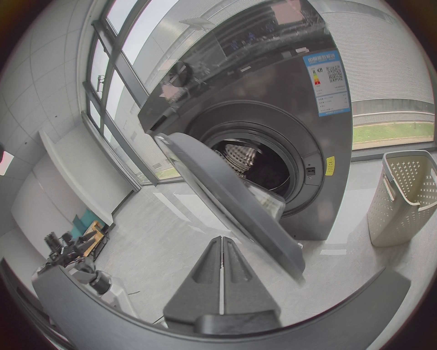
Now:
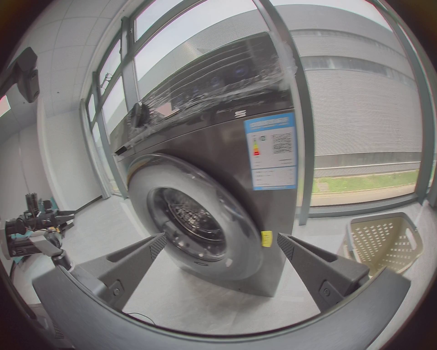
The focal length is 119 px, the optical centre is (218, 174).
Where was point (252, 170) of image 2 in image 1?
[316, 98]
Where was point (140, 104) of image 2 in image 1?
[181, 62]
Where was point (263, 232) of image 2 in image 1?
[327, 159]
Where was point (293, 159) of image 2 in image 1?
[345, 86]
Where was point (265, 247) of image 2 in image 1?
[328, 176]
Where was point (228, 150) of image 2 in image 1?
[293, 83]
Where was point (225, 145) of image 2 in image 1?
[290, 79]
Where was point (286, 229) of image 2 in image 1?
[345, 152]
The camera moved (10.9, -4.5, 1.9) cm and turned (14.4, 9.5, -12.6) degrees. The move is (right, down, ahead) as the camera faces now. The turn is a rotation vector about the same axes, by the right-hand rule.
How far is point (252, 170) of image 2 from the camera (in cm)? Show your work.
Same point in image 1: (316, 98)
Lens distortion: too large to triangulate
Estimated depth ≈ 18.0 cm
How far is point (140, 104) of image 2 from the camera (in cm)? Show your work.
Same point in image 1: (181, 62)
Lens distortion: too large to triangulate
Estimated depth ≈ 21.8 cm
